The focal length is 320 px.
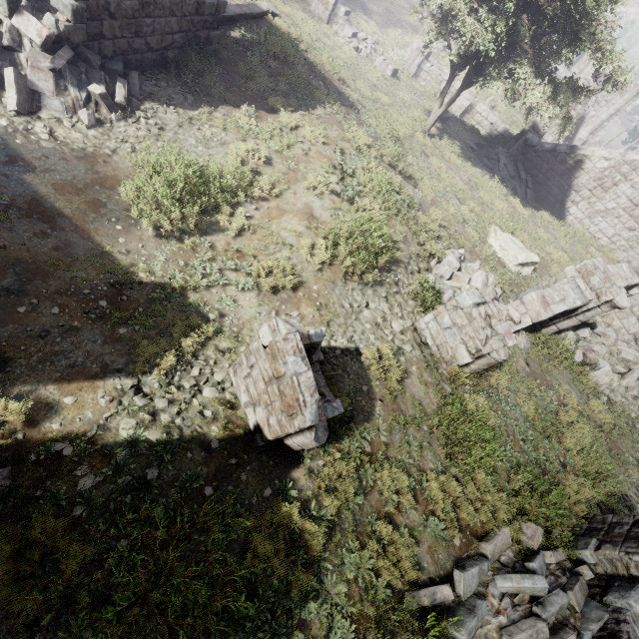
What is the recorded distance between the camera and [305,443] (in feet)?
14.3

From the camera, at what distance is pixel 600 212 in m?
19.3

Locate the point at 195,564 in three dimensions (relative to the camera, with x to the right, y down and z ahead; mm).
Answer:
(-1423, 2807, 3658)

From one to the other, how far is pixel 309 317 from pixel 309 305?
29cm

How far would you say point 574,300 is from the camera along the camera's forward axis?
8945 mm

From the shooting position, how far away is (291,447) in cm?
470

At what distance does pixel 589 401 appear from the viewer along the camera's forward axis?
359 inches

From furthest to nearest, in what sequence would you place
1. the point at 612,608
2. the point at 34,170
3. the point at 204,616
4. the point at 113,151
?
1. the point at 113,151
2. the point at 34,170
3. the point at 612,608
4. the point at 204,616

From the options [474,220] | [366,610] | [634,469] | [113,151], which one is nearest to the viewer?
[366,610]

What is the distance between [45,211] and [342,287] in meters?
5.68

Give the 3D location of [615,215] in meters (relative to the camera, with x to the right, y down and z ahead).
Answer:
(17.60, -6.20, 19.00)

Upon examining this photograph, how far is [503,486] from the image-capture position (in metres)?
6.15

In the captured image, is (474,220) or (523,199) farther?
(523,199)

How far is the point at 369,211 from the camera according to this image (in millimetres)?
8531

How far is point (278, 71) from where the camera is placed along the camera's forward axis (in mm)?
11633

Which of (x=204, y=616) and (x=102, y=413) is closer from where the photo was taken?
(x=204, y=616)

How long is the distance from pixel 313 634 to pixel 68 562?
9.09 feet

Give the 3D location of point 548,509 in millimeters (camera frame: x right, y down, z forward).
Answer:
(4054, 3365, 5652)

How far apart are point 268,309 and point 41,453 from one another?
3855 mm

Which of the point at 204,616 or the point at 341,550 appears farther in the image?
the point at 341,550

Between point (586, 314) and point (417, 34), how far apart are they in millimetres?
35121

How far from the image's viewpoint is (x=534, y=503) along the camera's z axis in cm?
577

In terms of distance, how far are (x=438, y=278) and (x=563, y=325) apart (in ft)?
16.3
